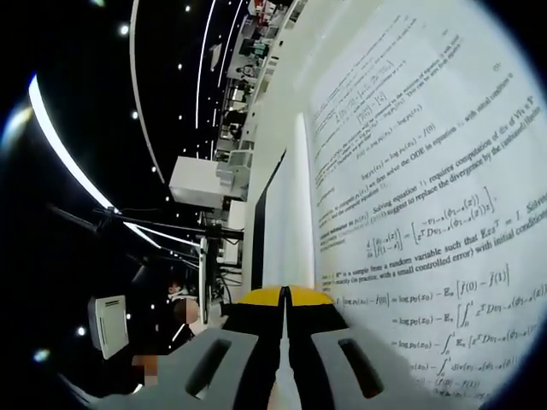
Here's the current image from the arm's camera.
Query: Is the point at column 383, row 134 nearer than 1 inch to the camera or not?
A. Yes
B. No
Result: B.
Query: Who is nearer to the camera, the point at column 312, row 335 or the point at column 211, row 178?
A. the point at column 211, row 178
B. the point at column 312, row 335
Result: B.
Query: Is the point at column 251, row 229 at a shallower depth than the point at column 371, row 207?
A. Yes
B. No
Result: B.
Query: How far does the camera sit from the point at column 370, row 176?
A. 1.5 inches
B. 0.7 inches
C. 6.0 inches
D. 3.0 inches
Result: D.
